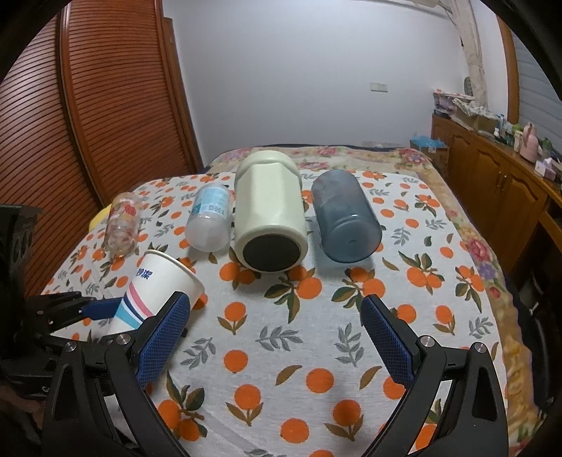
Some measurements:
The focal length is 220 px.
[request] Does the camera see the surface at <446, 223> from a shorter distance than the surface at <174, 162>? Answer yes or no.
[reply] Yes.
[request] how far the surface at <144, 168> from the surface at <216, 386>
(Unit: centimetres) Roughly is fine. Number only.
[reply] 111
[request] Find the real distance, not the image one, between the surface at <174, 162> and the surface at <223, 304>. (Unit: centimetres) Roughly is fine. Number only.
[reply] 122
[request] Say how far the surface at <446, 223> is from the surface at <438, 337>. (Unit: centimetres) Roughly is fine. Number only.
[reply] 18
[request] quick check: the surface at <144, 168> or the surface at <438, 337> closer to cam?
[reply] surface at <438, 337>
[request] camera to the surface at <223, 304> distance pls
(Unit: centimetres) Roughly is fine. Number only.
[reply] 20
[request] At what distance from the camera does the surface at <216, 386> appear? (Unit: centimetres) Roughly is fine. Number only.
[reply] 14
